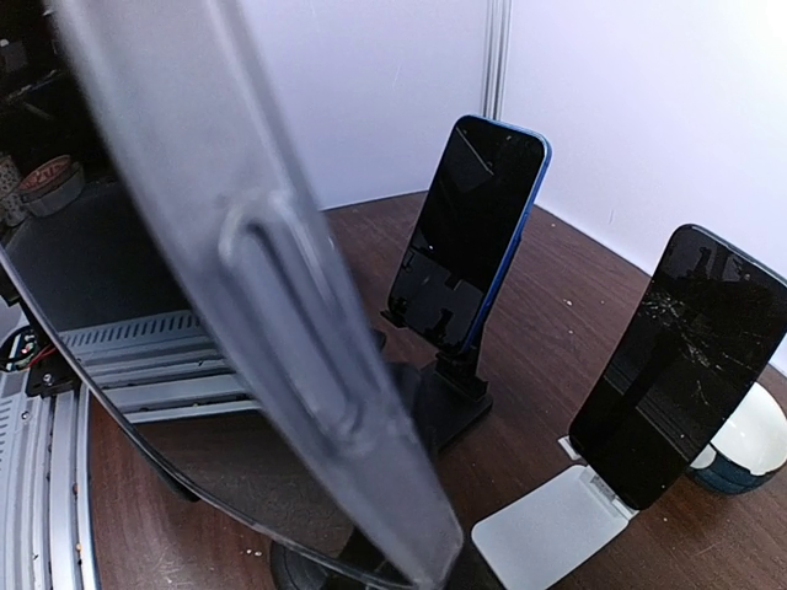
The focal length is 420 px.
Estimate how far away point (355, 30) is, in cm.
57.1
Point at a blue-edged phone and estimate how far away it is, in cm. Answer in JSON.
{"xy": [462, 245], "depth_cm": 25.4}
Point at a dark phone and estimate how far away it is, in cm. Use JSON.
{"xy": [706, 328], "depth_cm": 15.2}
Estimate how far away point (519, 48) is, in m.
0.66
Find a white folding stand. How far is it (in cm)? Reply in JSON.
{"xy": [534, 541], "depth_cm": 23.8}
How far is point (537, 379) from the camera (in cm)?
37.2
